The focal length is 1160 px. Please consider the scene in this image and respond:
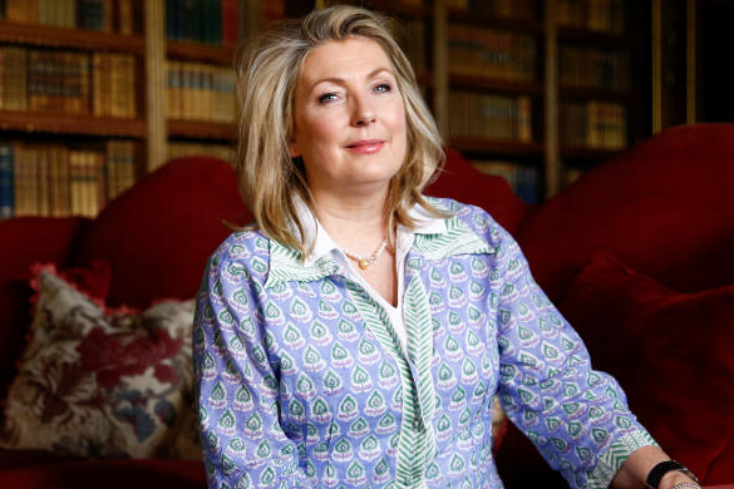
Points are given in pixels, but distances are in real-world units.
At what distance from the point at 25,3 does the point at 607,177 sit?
2.35m

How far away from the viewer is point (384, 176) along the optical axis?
4.95ft

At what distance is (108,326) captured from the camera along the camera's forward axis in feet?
7.65

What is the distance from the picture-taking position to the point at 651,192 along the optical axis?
81.2 inches

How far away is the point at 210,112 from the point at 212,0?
0.40 m

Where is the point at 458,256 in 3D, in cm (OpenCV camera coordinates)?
(12, 2, 154)

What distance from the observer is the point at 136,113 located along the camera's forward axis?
4.04 m

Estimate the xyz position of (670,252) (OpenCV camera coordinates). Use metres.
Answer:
(0.50, 0.01, 1.96)

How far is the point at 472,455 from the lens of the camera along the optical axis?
148cm

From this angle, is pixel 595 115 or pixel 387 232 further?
pixel 595 115

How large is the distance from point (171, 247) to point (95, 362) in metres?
0.42

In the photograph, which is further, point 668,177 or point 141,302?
point 141,302

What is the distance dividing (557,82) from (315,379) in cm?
403

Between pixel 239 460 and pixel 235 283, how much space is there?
220 mm

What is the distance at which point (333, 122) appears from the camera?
1513mm

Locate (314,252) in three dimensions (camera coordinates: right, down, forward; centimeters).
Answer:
(-7, 1, 147)

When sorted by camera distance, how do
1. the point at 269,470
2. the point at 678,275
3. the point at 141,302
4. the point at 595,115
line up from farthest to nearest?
the point at 595,115 → the point at 141,302 → the point at 678,275 → the point at 269,470

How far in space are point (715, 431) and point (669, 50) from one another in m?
4.22

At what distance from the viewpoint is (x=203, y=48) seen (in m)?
4.16

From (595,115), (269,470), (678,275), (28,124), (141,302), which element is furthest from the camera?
(595,115)

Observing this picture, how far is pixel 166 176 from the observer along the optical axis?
109 inches

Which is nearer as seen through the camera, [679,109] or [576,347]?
[576,347]

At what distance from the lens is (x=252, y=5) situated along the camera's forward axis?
4.32 metres
